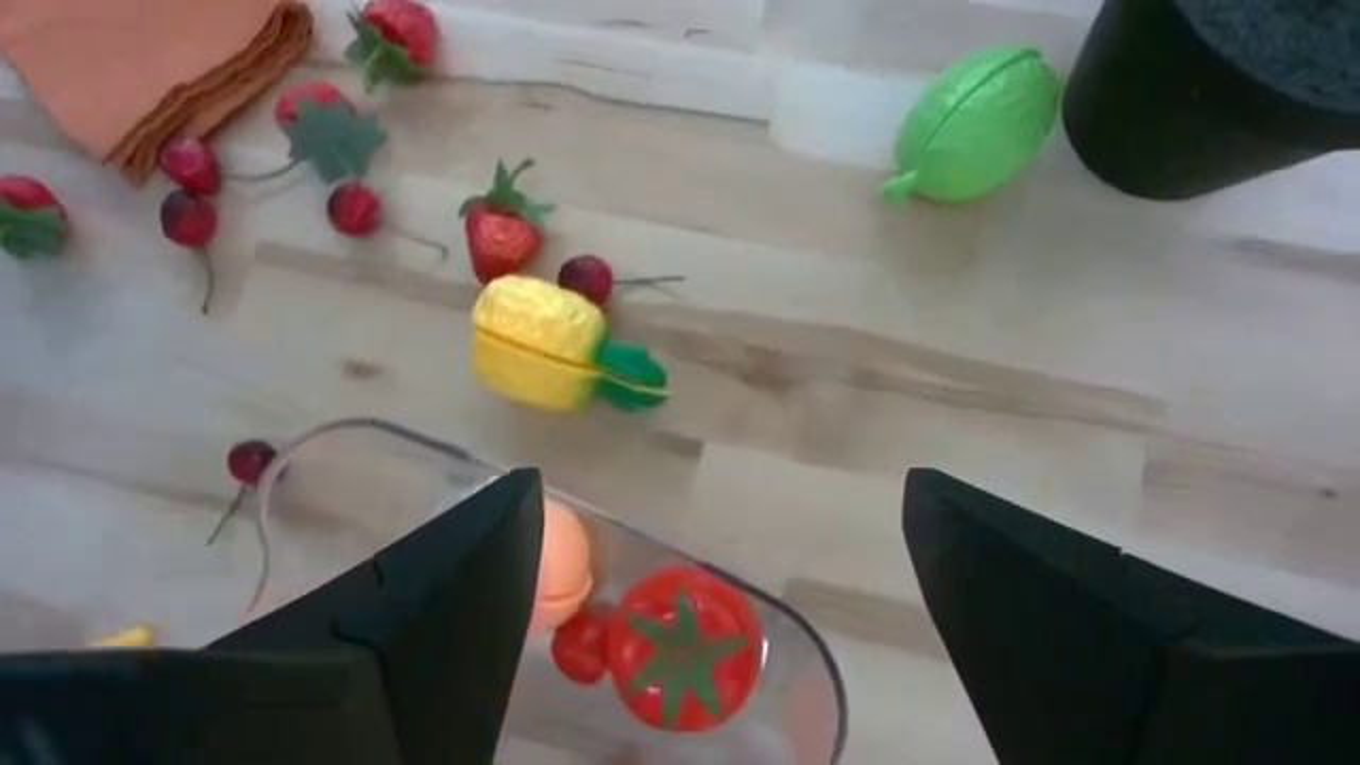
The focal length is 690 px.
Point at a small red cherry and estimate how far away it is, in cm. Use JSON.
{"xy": [251, 453], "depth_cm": 28.3}
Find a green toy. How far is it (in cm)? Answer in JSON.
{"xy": [980, 120], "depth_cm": 25.3}
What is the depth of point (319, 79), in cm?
32.9
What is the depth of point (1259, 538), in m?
0.264
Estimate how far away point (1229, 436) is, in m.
0.271
